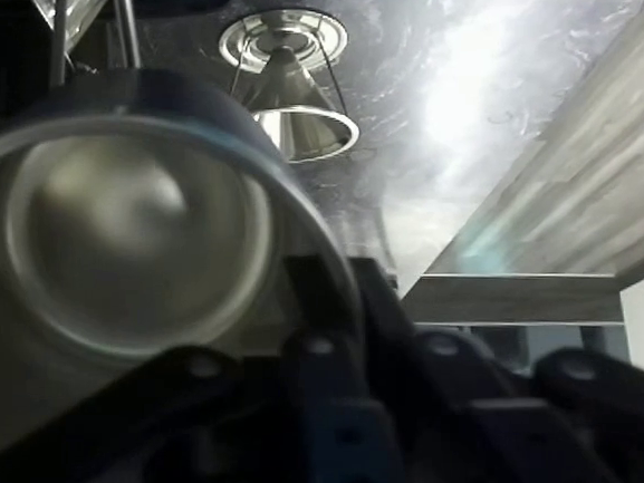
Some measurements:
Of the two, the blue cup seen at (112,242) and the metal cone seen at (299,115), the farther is the metal cone.
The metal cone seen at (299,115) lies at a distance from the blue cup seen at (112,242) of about 42 cm.
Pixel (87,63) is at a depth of 55 cm.
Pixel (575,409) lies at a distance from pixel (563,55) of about 61 cm.
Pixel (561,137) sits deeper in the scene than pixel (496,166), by 222 cm.
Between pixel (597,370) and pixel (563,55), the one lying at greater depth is pixel (563,55).
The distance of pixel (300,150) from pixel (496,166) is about 35 cm.
